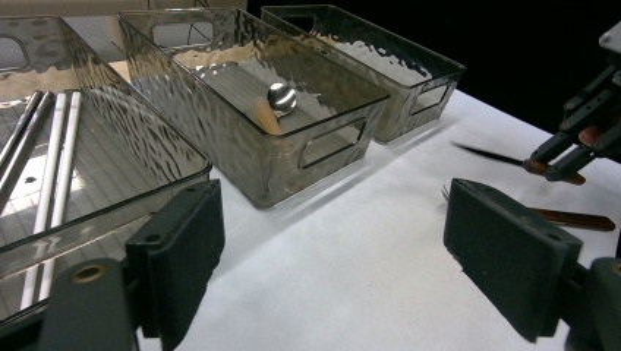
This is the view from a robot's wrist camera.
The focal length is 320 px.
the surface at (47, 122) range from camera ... 11.4 inches
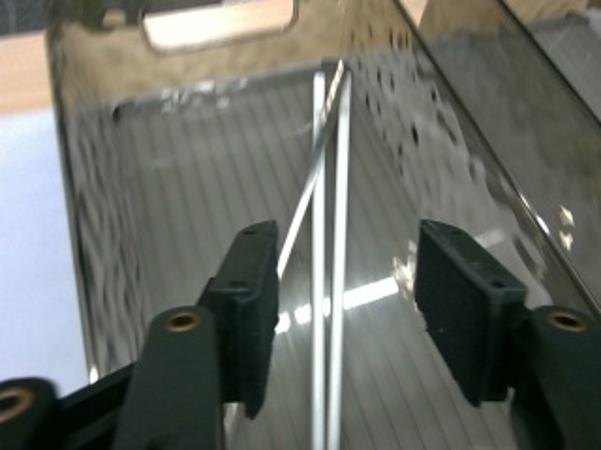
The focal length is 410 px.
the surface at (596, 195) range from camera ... 6.7 inches
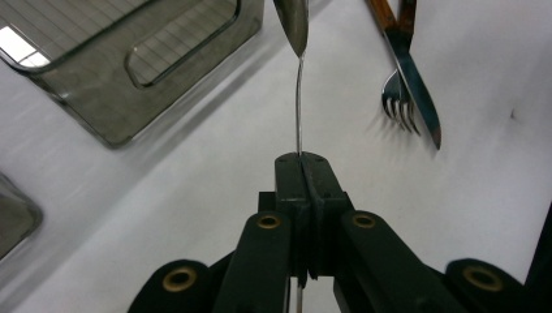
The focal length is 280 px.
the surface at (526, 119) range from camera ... 8.6 inches
